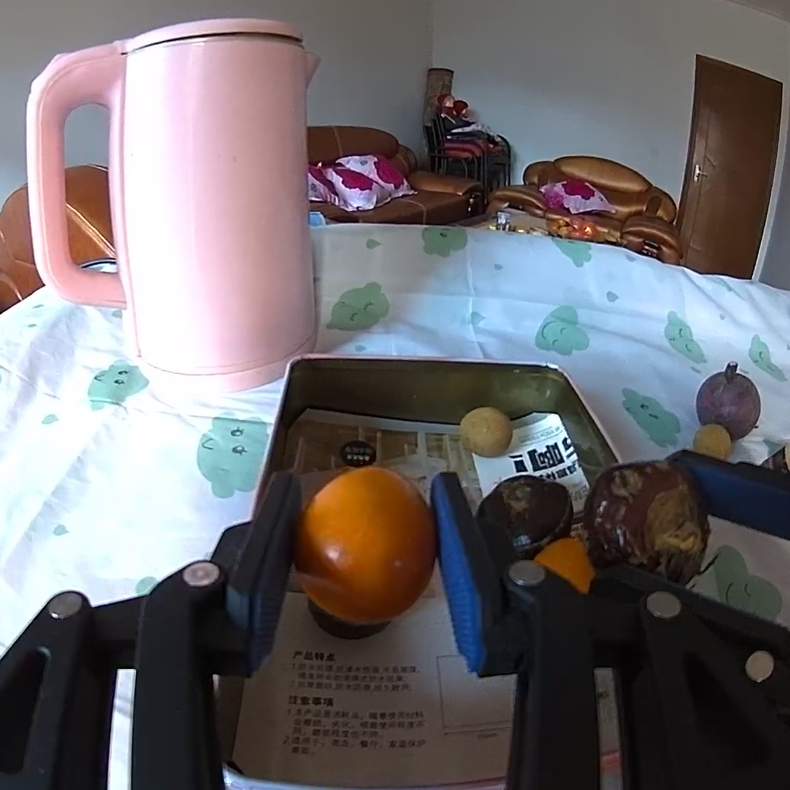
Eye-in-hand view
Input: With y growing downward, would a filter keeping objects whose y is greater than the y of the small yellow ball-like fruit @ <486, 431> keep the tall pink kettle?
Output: No
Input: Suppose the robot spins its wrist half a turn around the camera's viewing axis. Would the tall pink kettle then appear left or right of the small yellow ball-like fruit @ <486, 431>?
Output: Right
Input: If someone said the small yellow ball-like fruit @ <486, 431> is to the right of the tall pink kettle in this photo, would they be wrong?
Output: No
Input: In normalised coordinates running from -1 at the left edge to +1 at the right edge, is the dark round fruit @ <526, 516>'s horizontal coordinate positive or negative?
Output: Positive
